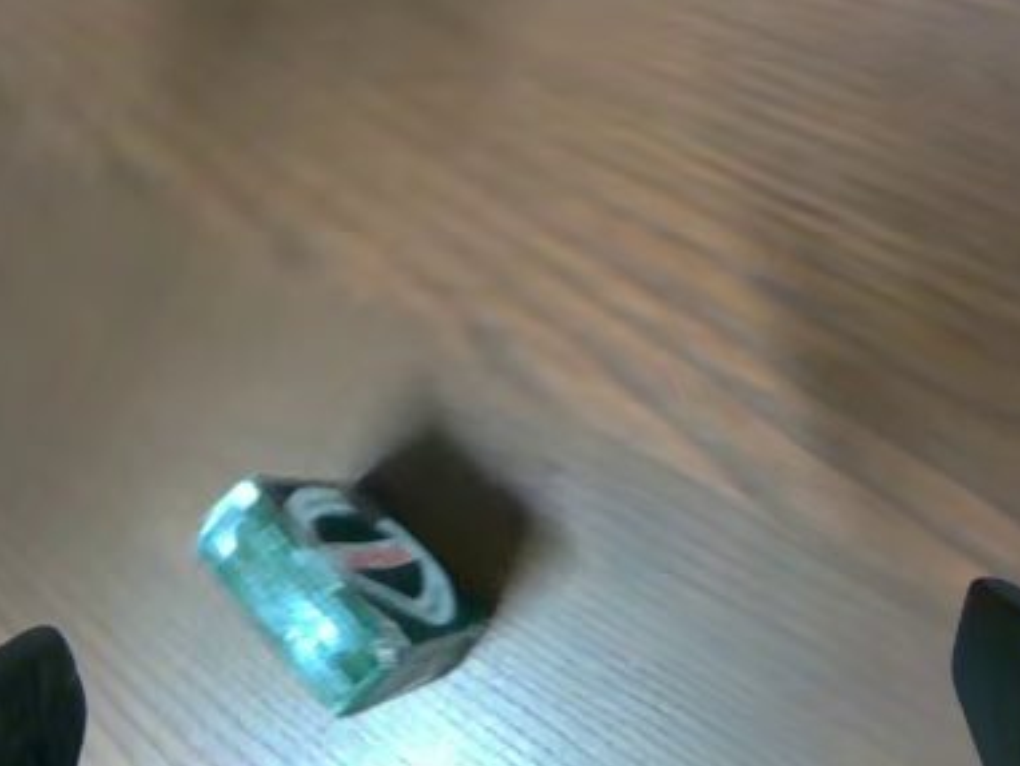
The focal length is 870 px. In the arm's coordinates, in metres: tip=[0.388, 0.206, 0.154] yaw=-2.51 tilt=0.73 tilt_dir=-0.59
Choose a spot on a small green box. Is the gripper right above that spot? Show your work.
Small green box: pixel (345, 588)
Spot straight below the gripper: (657, 627)
Offset right in the image ≈ -0.067 m
Offset up in the image ≈ 0.010 m
Image right, in the arm's axes = (cos(yaw), sin(yaw)) = (cos(-2.51), sin(-2.51)) = (-0.807, -0.590)
Image up, in the arm's axes = (-sin(yaw), cos(yaw)) = (0.590, -0.807)
Move = offset right × image right + offset up × image up = -0.067 × (-0.807, -0.590) + 0.010 × (0.590, -0.807) = (0.060, 0.031) m
Goal = tip + move = (0.388, 0.206) + (0.060, 0.031) = (0.448, 0.237) m
Distance to move = √(0.060² + 0.031²) = 0.068 m
Lined up (within 0.02 m)? 0.068 ≥ 0.02, so no
